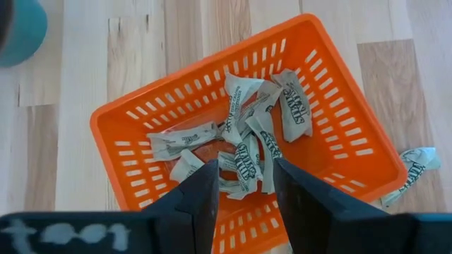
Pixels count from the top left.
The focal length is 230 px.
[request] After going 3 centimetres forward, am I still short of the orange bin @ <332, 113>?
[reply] Yes
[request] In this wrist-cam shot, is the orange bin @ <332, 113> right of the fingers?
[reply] Yes
